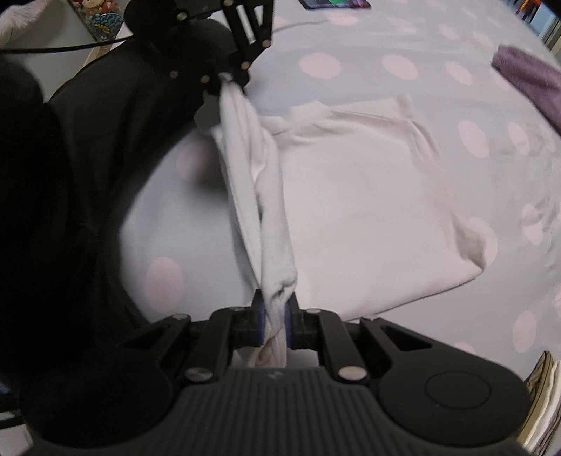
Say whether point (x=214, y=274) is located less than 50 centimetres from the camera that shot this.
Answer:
Yes
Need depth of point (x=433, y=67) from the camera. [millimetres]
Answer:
Approx. 351 millimetres
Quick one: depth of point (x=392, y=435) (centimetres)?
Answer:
Approx. 3.5 centimetres
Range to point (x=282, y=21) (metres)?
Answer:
Approx. 0.408 metres
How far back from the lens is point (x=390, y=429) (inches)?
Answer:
Approx. 1.4 inches
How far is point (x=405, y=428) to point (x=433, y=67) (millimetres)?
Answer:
Approx. 552 millimetres
